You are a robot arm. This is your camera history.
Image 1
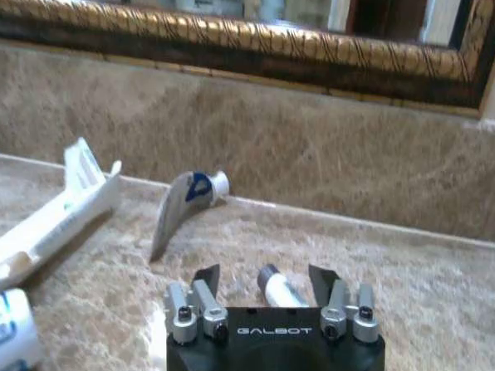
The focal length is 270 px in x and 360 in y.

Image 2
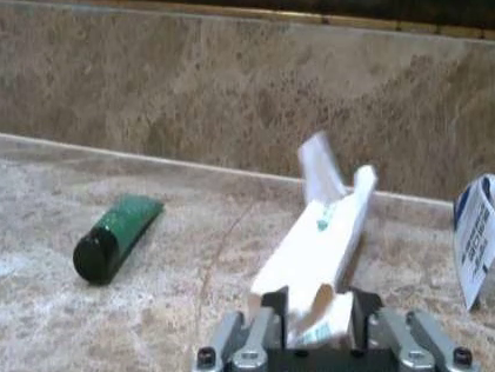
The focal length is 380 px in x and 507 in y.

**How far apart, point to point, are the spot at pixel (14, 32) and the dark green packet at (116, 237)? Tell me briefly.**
roughly 30 cm

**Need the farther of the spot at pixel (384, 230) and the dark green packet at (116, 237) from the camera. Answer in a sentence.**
The more distant is the spot at pixel (384, 230).

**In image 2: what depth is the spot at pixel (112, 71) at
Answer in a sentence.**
I'd say 45 cm.

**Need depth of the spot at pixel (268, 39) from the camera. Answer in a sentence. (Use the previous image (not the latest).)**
Its depth is about 32 cm.

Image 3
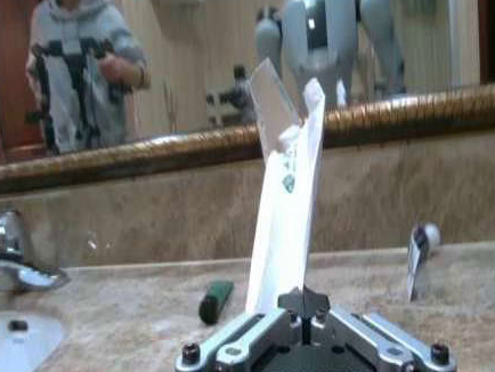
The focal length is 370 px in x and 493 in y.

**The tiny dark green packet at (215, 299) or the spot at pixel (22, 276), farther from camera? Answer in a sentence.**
I'd go with the spot at pixel (22, 276).

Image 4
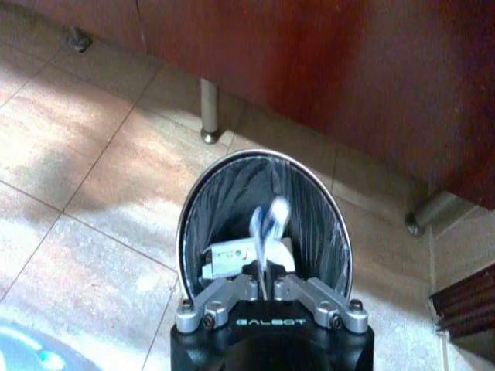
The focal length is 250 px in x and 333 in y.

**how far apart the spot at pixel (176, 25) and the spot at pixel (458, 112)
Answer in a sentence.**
My estimate is 55 cm.

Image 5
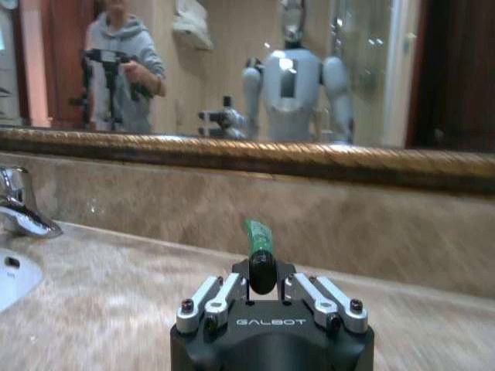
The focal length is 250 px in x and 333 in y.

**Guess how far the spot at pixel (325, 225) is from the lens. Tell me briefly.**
Somewhere near 46 cm.

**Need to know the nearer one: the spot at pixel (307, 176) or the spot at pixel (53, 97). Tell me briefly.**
the spot at pixel (307, 176)

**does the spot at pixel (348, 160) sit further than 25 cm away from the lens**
yes

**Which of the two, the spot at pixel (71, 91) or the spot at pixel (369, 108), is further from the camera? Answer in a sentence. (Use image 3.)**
The more distant is the spot at pixel (71, 91).

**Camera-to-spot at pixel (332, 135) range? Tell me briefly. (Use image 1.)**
Roughly 35 cm.

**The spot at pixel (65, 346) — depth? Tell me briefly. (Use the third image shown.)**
51 cm.

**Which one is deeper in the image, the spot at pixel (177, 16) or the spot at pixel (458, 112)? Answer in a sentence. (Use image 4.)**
The spot at pixel (177, 16) is the farther one.

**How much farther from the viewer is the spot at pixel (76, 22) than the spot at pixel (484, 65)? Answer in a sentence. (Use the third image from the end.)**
It's 28 cm farther away.

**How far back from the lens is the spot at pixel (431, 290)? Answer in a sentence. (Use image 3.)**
It's about 45 cm away.

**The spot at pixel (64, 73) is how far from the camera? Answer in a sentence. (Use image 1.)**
I'd estimate 38 cm.

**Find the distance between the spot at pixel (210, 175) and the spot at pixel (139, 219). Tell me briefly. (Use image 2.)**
About 12 cm.

